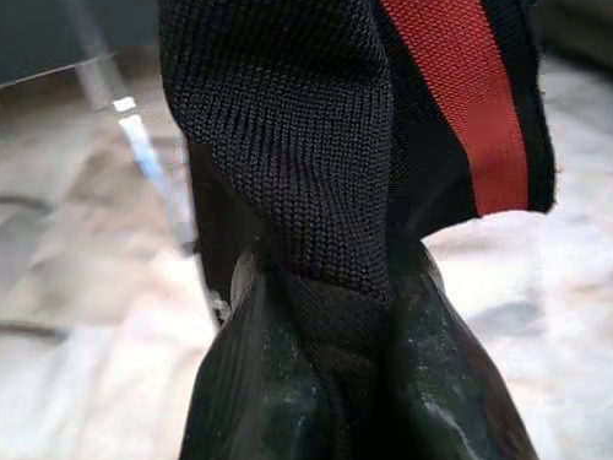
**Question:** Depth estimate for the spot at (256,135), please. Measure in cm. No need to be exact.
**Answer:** 7 cm.

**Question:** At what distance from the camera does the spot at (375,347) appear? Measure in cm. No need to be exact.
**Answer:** 6 cm.

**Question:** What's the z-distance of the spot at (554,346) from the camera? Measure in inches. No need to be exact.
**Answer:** 37 in.

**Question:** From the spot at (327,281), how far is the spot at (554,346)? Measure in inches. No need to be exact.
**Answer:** 40 in.

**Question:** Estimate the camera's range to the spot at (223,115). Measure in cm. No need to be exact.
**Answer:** 7 cm.

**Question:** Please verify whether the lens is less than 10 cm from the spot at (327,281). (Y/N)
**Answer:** Y.

